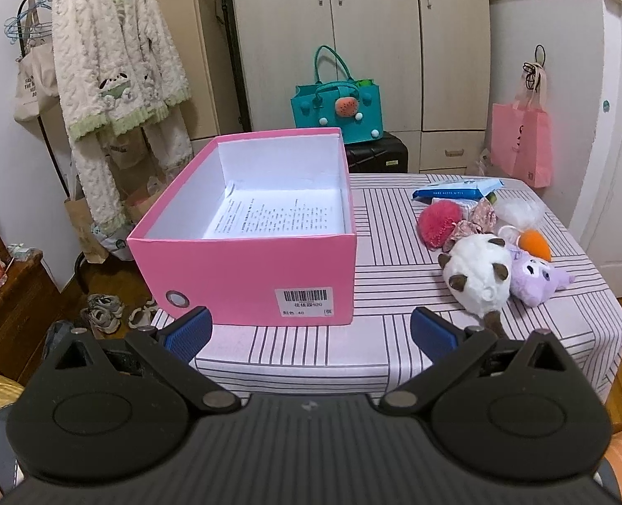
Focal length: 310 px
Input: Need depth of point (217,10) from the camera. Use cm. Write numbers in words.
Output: one hundred three centimetres
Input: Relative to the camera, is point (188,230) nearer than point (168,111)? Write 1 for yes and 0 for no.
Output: 1
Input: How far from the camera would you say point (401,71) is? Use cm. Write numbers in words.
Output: one hundred four centimetres
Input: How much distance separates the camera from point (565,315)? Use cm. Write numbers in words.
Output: twenty-six centimetres
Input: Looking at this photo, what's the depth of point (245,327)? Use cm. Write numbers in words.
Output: thirty-one centimetres
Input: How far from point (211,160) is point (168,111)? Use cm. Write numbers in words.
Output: eighty-four centimetres
